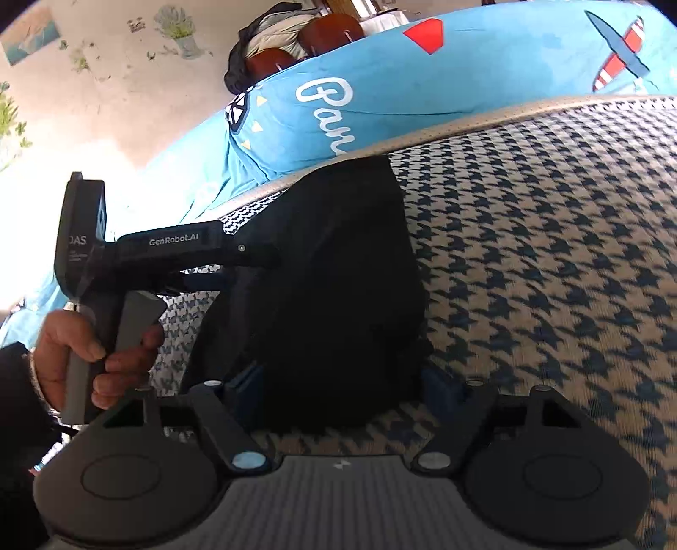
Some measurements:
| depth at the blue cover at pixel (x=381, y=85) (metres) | 0.382 |
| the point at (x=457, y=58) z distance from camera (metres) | 0.332 |
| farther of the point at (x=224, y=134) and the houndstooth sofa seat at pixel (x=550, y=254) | point at (x=224, y=134) |
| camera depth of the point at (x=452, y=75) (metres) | 0.347 |
